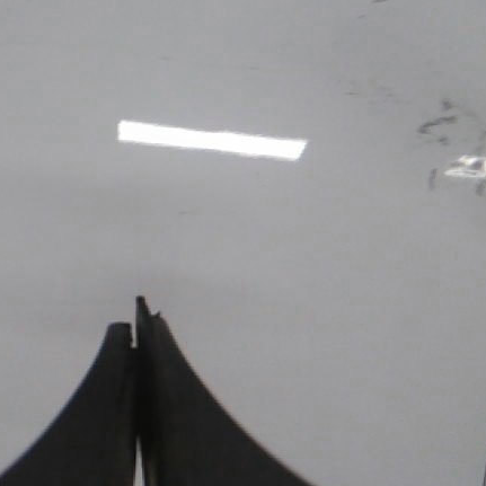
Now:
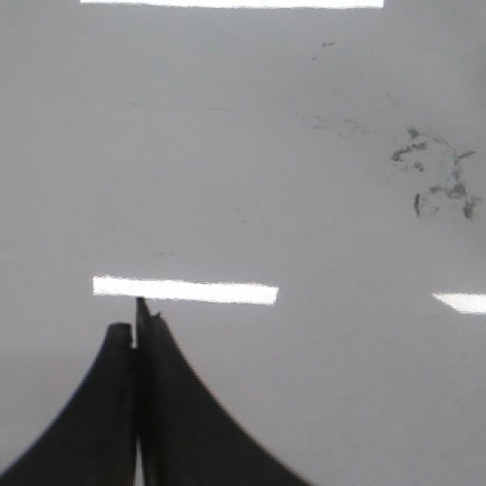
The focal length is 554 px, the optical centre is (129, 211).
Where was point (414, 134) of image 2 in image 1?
[446, 106]
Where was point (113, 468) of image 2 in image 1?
on the gripper
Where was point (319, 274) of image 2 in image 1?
[329, 237]
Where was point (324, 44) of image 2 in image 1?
[371, 2]
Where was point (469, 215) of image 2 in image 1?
[481, 193]
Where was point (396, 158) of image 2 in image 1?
[423, 130]
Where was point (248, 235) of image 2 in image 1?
[267, 197]
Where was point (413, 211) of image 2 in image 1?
[428, 187]
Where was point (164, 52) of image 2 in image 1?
[203, 3]
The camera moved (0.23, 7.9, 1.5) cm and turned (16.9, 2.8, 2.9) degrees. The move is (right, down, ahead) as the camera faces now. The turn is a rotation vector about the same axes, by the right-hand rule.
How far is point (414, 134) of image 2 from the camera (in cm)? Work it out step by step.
Match in image 1: (446, 106)
Lens distortion: small
Corrected for the turn = (446, 106) rotated by (-16.9, -2.8, -2.9) degrees = (405, 257)
Disparity in y = 257 - 134 = 123 px
Pixels from centre = 257 - 211 = 46 px
Depth = (focal length · move down - pixels from centre · move ahead) / disparity = (554 · 7.9 - 46 · 1.5) / 123 = (4376.6 - 69) / 123 = 4307.6 / 123 = 35.0 cm
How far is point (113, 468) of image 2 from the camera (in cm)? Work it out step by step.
Match in image 1: it moves with the camera, so can't triangulate
Depth by eye ≈ 6.7 cm
